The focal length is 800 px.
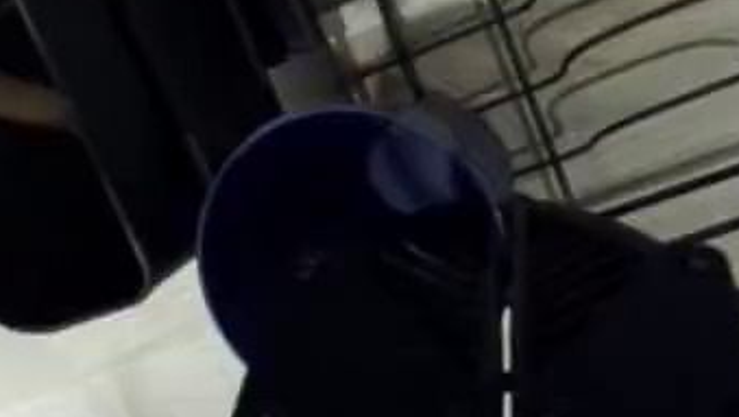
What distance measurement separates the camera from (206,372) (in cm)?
36.0

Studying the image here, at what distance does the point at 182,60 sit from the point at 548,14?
0.429ft

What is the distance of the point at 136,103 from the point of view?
211 mm

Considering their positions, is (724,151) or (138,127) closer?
(138,127)

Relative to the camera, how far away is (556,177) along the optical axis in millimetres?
298

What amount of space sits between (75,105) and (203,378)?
19.3 cm

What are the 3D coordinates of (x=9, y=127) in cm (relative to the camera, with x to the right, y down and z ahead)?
(-9.8, -2.3, 23.8)

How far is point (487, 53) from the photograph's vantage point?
291 mm

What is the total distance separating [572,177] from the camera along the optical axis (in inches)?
11.75

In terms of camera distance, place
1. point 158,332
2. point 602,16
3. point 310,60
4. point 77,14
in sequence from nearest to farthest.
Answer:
1. point 77,14
2. point 602,16
3. point 310,60
4. point 158,332

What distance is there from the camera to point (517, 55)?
11.36 inches

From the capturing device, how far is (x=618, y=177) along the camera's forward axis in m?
0.294

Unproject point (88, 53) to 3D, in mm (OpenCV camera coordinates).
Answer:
(-66, -38, 201)

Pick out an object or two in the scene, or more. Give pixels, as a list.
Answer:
- navy cup (332, 225)

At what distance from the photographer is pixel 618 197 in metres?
0.297

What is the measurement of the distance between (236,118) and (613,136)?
138mm

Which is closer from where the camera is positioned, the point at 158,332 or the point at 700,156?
the point at 700,156

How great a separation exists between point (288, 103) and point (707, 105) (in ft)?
0.521
